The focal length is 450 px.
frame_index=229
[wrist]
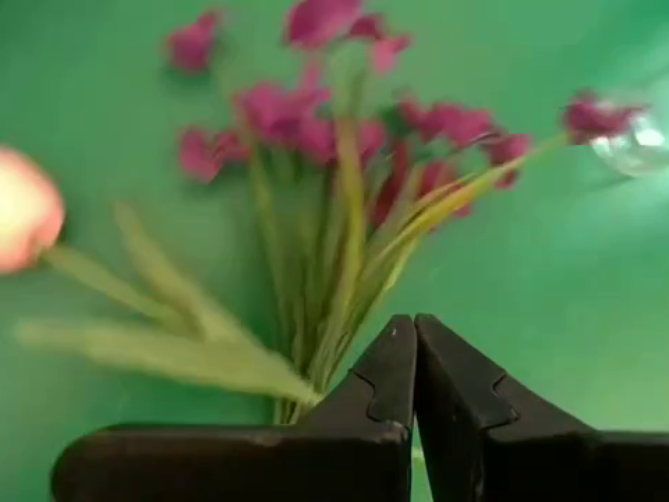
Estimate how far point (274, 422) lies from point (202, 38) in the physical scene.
That's roughly 173 millimetres.
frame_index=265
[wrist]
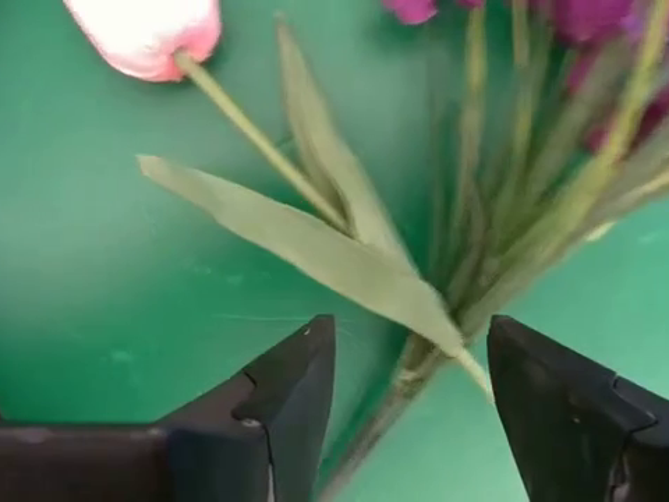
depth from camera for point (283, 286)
About 159 millimetres from the camera.
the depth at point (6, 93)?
Its depth is about 141 millimetres.
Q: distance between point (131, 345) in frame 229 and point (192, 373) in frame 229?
Just about 27 millimetres.
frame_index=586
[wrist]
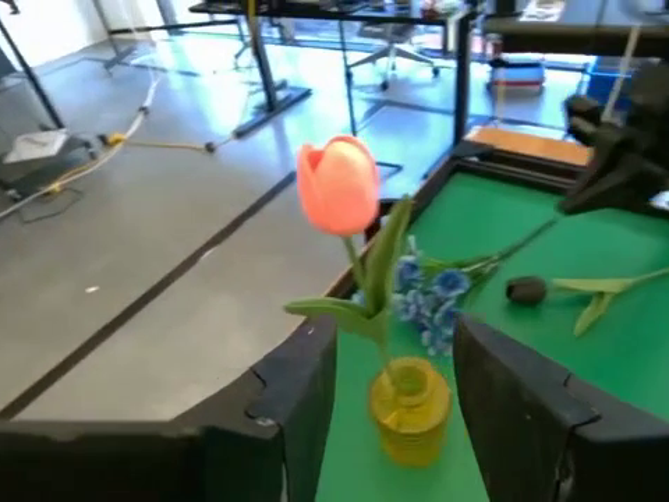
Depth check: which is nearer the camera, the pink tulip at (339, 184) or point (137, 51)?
Should be the pink tulip at (339, 184).
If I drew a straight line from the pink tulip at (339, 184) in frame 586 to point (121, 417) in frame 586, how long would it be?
~1546 millimetres
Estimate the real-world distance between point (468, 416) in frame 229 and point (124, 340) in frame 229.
It comes to 163 millimetres.
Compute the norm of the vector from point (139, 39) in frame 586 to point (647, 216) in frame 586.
About 4698 millimetres.
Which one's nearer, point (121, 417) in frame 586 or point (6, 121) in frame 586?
Looks like point (121, 417) in frame 586.
